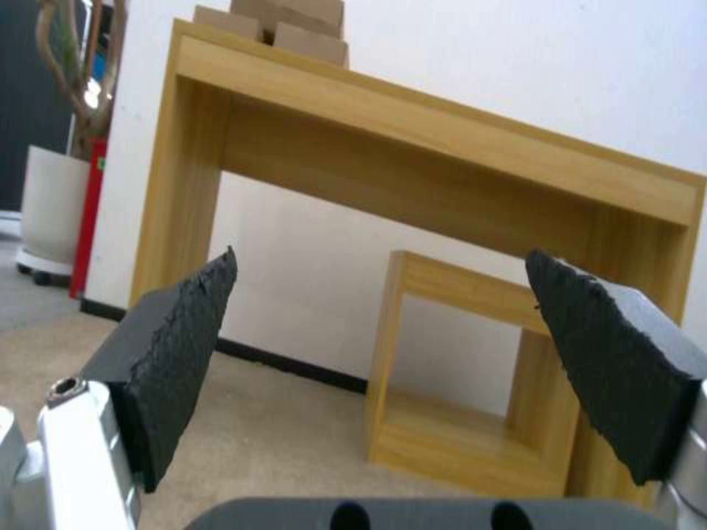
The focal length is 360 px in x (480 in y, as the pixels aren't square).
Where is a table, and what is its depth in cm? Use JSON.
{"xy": [442, 148], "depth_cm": 91.0}
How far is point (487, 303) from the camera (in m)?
1.055
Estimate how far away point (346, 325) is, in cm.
155.6
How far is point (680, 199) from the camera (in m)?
0.907
